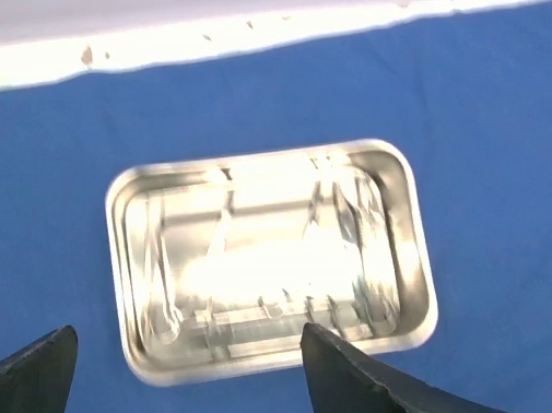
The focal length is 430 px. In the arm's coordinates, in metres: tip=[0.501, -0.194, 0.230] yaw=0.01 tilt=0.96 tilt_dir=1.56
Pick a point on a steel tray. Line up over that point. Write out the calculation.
Steel tray: at (236, 250)
Going straight down, the gripper lands at: (193, 320)
Gap right in the image: about 0.037 m
Gap up in the image: about 0.059 m
Image right, in the arm's axes = (cos(yaw), sin(yaw)) = (cos(0.01), sin(0.01)) = (1.000, 0.010)
Image up, in the arm's axes = (-sin(yaw), cos(yaw)) = (-0.010, 1.000)
Move = gap right * image right + gap up * image up = 0.037 * (1.000, 0.010) + 0.059 * (-0.010, 1.000) = (0.036, 0.059) m
New position = tip + move = (0.501, -0.194) + (0.036, 0.059) = (0.537, -0.135) m
Length of the move = sqrt(0.036^2 + 0.059^2) = 0.069 m
Already lined up (within 0.02 m)? 0.069 >= 0.02, so no
